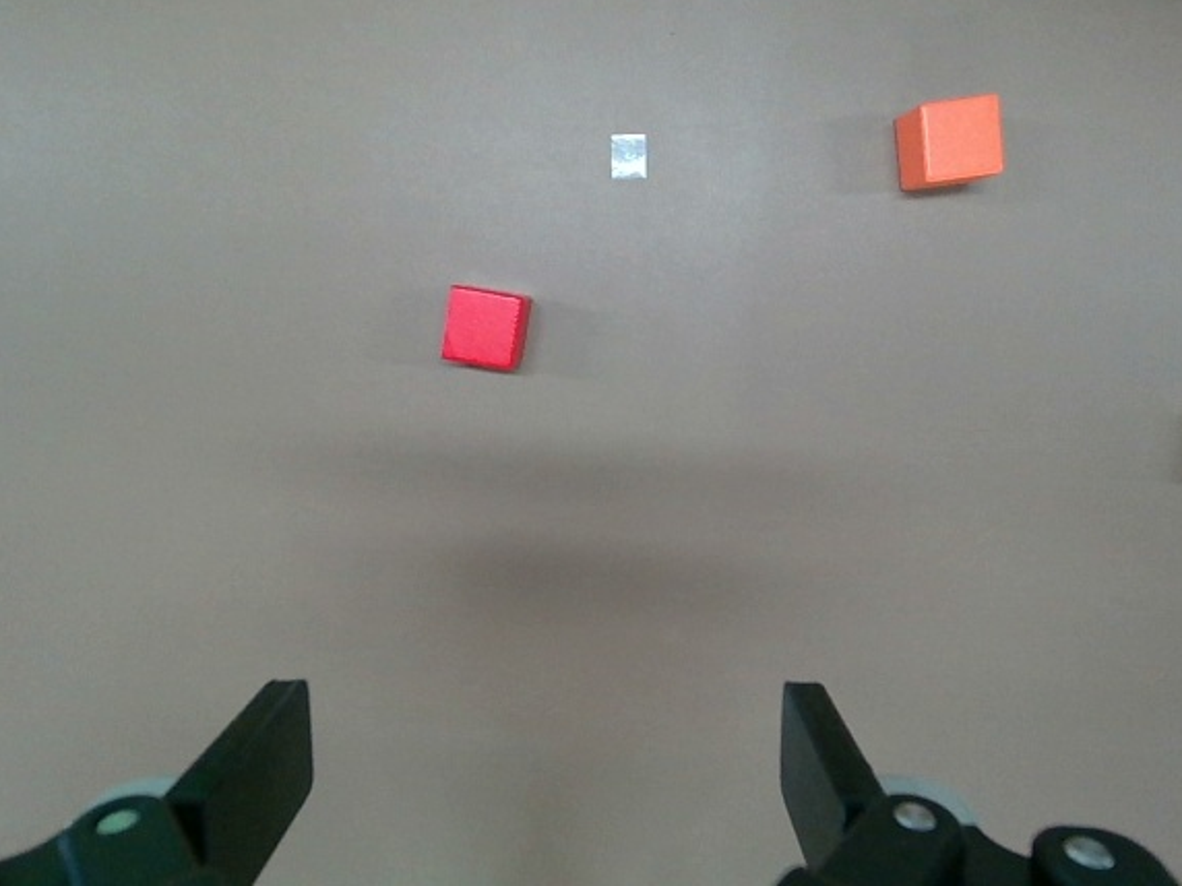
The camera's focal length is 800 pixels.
(1) Could you tell me whether the red cube near <486, 327> would fit into a gap 5 in wide? (yes/no)
Solution: yes
(2) How far away does the red cube near <486, 327> sit from the point where this was shot (inches)? Roughly is fine. Tell me briefly.
Solution: The camera is separated from the red cube near <486, 327> by 21 in.
